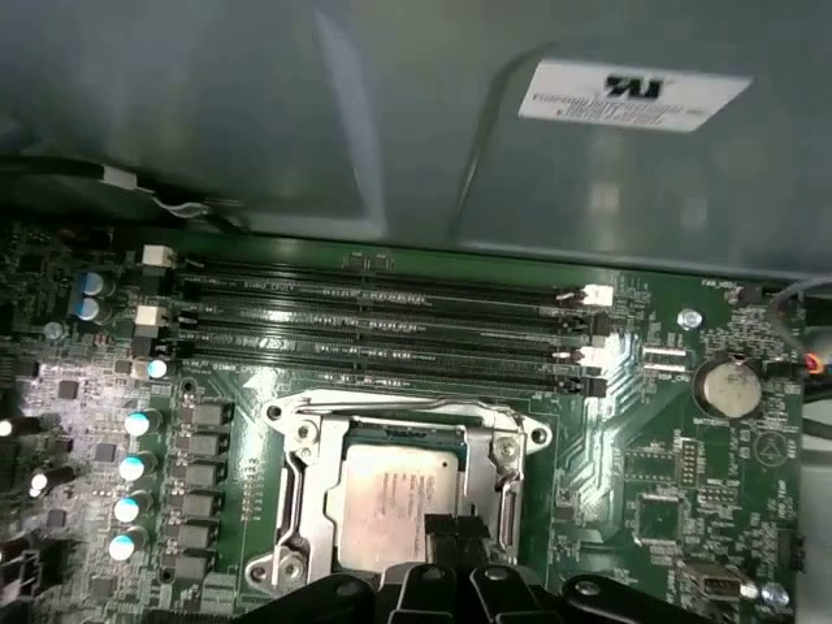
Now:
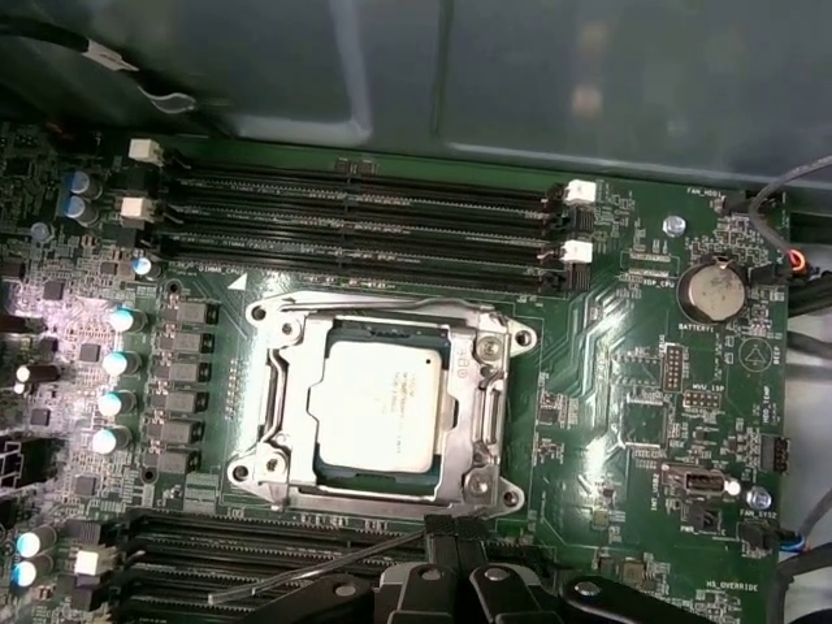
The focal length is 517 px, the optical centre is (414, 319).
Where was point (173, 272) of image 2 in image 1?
[187, 370]
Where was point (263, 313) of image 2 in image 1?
[278, 413]
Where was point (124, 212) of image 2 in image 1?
[139, 320]
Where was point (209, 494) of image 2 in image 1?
[227, 595]
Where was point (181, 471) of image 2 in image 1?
[199, 576]
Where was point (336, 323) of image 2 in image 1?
[352, 423]
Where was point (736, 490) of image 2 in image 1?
[752, 592]
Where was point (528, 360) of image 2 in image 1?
[543, 458]
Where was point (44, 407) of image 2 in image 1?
[60, 508]
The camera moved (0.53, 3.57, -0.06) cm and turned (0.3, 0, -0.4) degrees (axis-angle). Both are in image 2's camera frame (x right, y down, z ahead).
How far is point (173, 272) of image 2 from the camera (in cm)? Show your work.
Match in image 1: (187, 370)
Lens distortion: small
Corrected for the turn = (187, 370) rotated by (-0.3, 0, 0.4) degrees = (187, 371)
Parallax in y = 371 - 272 = 99 px
Pixels from centre = 371 - 319 = 52 px
Depth = (focal length * move down - pixels from centre * move ahead) / parallax = (517 * 3.57 - 52 * (-0.06)) / 99 = (1845.69 - (-3.12)) / 99 = 1848.81 / 99 = 18.7 cm
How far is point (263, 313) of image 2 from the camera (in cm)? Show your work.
Match in image 1: (278, 413)
Lens distortion: small
Corrected for the turn = (278, 413) rotated by (-0.3, 0, 0.4) degrees = (277, 415)
Parallax in y = 415 - 313 = 102 px
Pixels from centre = 415 - 319 = 96 px
Depth = (focal length * move down - pixels from centre * move ahead) / parallax = (517 * 3.57 - 96 * (-0.06)) / 102 = (1845.69 - (-5.76)) / 102 = 1851.45 / 102 = 18.2 cm
